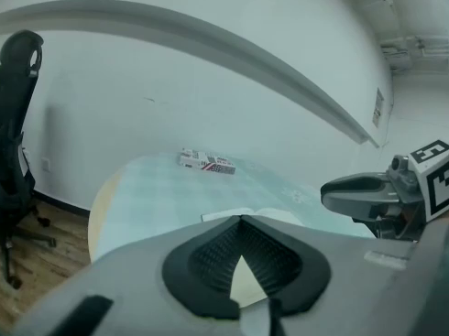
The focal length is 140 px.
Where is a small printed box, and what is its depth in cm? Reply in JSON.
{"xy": [191, 159], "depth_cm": 57.3}
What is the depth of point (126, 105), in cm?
70.2
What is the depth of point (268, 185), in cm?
64.1
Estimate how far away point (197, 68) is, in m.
0.806
